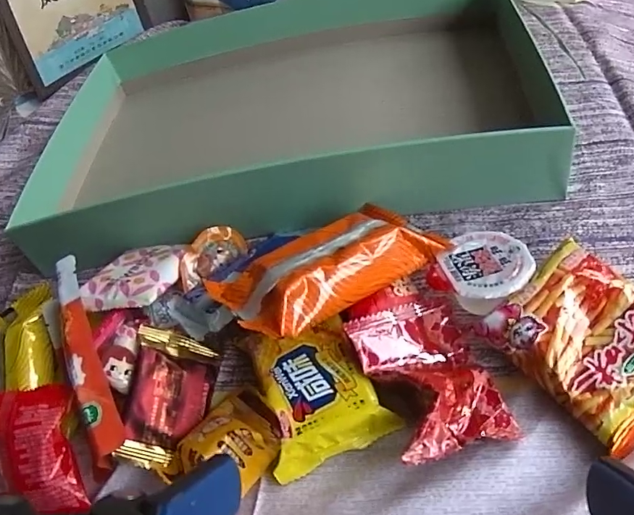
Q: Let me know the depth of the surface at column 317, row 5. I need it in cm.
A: It's roughly 45.4 cm from the lens.
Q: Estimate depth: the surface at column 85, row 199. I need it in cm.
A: Depth: 43.0 cm.
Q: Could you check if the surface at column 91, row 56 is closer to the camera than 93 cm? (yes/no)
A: Yes
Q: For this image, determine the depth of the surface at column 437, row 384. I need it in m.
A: The surface at column 437, row 384 sits about 0.223 m away.
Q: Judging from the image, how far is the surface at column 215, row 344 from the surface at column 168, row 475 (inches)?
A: Approximately 3.0 in.
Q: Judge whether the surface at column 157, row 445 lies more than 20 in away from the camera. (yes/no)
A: No
